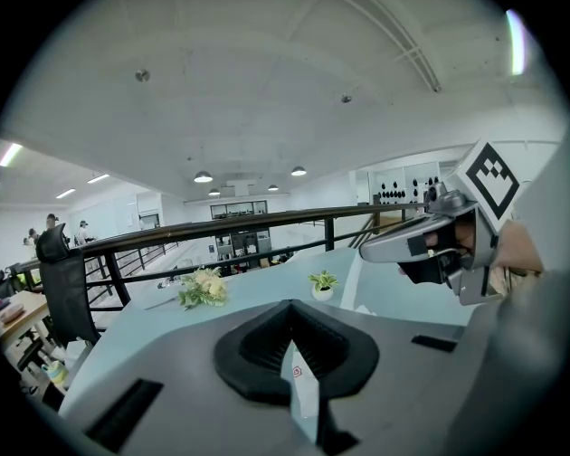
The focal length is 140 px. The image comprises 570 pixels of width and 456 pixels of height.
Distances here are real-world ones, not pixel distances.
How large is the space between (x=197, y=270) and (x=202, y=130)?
13.131 feet

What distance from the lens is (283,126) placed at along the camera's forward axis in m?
3.336

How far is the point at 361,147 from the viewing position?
10.813 ft

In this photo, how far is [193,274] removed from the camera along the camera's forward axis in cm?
43.4

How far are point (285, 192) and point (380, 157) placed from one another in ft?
14.994

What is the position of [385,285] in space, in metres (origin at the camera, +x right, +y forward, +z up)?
(0.345, 0.382, -0.197)

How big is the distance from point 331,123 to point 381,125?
137.3 centimetres

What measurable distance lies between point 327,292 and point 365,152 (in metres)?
4.341

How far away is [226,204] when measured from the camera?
6307mm

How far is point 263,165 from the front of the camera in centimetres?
549.5

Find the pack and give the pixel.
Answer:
(299, 391)

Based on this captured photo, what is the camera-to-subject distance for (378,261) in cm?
13.3

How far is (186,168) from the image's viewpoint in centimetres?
432.0

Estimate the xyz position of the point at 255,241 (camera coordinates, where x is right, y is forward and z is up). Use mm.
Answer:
(-1737, 7942, -776)

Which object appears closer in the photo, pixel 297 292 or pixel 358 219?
pixel 297 292

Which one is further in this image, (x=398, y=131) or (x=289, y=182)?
(x=289, y=182)

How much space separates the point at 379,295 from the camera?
0.342 metres

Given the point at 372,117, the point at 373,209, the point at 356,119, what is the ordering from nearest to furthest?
the point at 373,209
the point at 372,117
the point at 356,119
